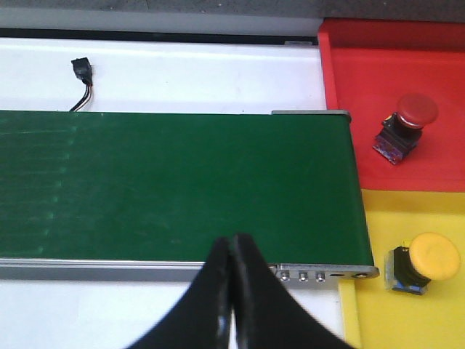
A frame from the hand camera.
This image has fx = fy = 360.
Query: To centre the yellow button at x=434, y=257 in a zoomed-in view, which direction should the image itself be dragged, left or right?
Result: Left.
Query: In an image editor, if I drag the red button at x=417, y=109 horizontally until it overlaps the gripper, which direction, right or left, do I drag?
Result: Left.
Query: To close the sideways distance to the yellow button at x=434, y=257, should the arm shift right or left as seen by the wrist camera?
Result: Right.
